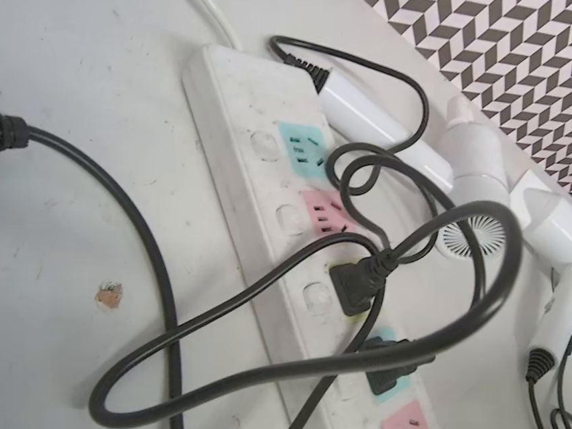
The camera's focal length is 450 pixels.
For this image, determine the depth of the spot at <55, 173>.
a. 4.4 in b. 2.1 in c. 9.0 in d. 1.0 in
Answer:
c
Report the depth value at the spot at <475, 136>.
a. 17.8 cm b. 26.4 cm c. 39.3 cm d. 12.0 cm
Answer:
c
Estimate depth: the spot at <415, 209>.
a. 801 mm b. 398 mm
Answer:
b
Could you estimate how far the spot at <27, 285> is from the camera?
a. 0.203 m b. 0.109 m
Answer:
a
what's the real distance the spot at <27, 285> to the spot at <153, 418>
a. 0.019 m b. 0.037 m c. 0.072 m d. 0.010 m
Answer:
c
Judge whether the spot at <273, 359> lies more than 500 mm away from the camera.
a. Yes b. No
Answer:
b
